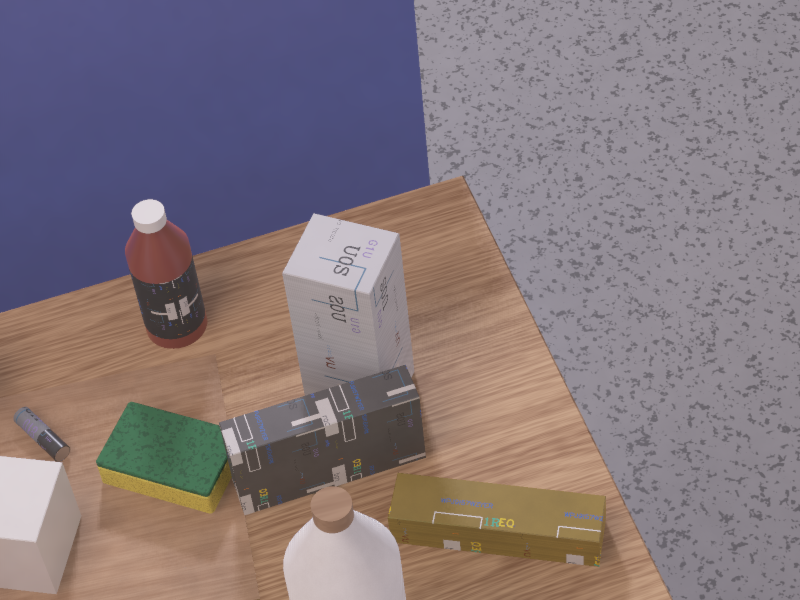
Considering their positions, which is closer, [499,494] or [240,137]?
[499,494]

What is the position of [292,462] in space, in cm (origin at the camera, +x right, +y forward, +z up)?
(-9.5, 176.1, -14.4)

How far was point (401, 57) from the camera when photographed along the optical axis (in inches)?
84.02

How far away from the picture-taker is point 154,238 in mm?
1827

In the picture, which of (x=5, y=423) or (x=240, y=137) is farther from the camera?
(x=240, y=137)

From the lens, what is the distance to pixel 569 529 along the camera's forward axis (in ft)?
5.636

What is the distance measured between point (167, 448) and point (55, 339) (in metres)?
0.209

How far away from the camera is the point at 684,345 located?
285.0 centimetres

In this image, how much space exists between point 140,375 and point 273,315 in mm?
143

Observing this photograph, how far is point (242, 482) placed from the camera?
5.771 ft

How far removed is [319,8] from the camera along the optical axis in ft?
6.708

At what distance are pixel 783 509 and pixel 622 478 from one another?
0.718 feet

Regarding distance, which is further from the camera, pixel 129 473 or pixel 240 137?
pixel 240 137

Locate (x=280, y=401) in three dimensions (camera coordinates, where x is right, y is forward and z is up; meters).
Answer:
(-0.113, 1.879, -0.096)

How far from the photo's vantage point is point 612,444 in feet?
9.026

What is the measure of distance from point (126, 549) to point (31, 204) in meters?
0.488

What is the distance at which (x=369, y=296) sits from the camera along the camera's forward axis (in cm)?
169.6
